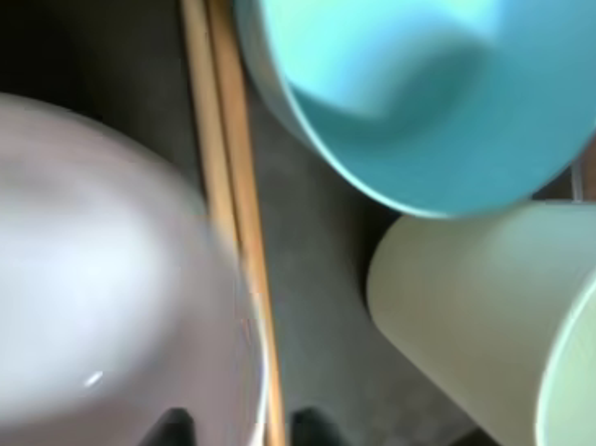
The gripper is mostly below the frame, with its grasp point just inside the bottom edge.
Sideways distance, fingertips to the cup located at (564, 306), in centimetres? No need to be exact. 7 to the right
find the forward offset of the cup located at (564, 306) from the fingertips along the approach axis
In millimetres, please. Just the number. 27
